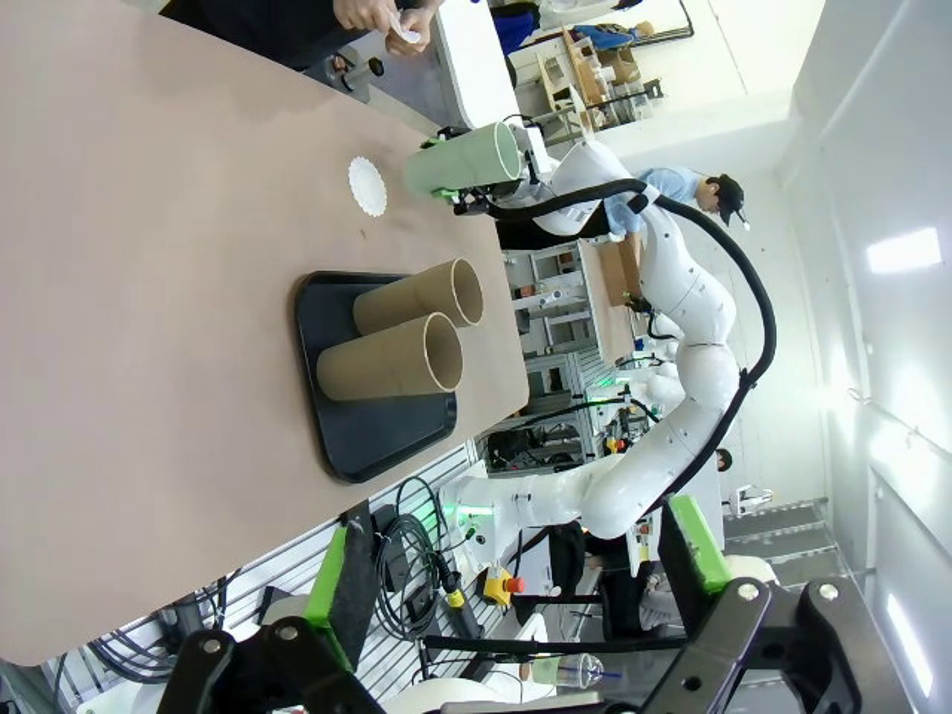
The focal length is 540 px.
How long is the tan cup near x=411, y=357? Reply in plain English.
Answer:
Based on the photo, the length of the tan cup near x=411, y=357 is estimated at 7 inches.
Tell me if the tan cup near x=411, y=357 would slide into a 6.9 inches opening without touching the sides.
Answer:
Yes
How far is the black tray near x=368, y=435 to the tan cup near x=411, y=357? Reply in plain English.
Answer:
The actual distance between the black tray near x=368, y=435 and the tan cup near x=411, y=357 is close to 7 inches.
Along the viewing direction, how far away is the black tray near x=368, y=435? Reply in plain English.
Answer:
The photo places the black tray near x=368, y=435 at a depth of 27 inches.
